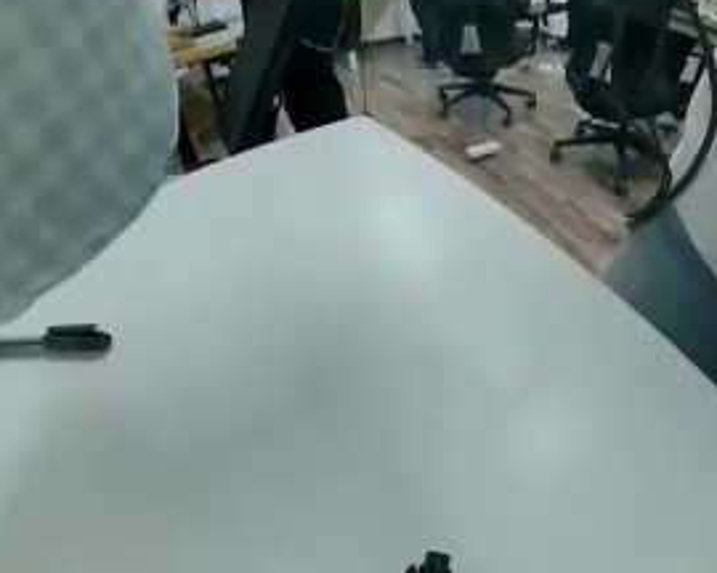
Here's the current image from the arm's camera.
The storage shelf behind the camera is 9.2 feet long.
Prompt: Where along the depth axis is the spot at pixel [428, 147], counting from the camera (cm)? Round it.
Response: 179 centimetres

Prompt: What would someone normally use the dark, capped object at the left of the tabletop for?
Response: Writing or drawing

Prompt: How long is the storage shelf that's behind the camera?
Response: The storage shelf is 9.2 feet long.

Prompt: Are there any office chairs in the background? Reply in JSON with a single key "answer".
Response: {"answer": "yes"}

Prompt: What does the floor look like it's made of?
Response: It looks like wood or wood-effect planks.

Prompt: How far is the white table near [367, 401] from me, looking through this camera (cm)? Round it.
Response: 15 centimetres

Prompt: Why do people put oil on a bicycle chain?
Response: Oil reduces friction and wear and helps keep the chain from rusting.

